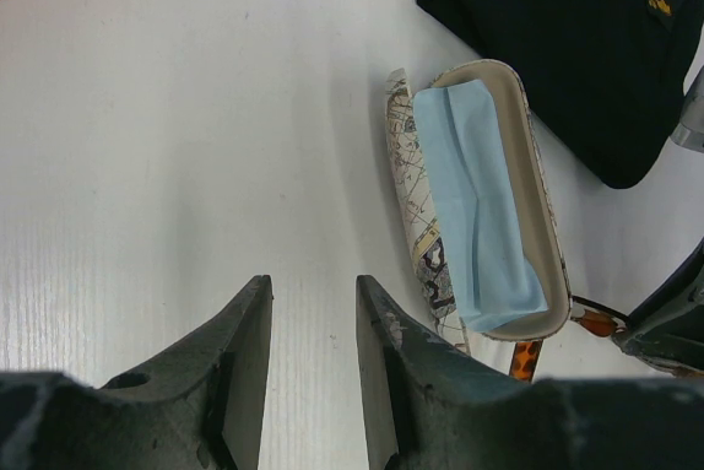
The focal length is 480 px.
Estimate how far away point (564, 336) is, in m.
0.32
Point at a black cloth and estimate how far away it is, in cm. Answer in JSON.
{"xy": [594, 12], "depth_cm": 32.4}
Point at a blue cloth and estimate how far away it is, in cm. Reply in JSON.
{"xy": [496, 282], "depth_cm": 25.4}
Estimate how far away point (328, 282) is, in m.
0.26
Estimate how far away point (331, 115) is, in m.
0.27
